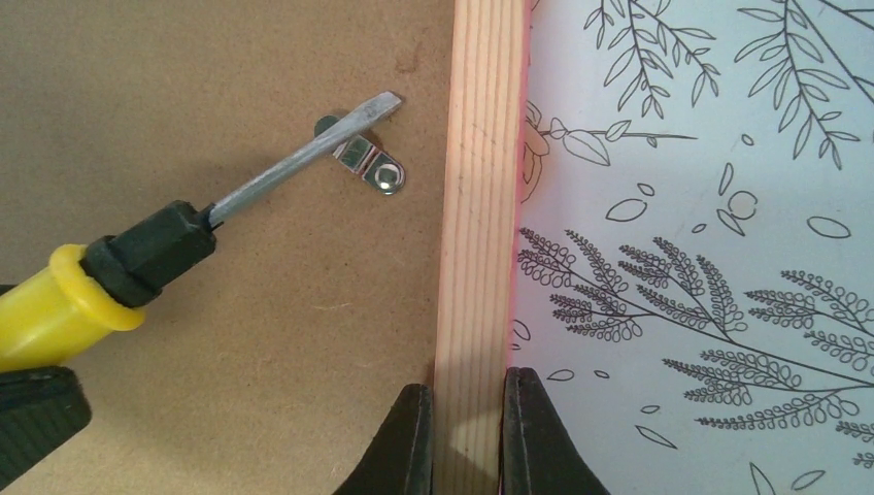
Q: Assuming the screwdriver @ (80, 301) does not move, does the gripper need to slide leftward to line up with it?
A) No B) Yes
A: B
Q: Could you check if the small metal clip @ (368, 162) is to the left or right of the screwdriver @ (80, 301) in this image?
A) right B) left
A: A
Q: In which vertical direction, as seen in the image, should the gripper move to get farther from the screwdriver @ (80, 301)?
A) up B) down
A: B
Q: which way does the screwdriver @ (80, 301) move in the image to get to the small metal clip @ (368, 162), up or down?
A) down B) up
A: B
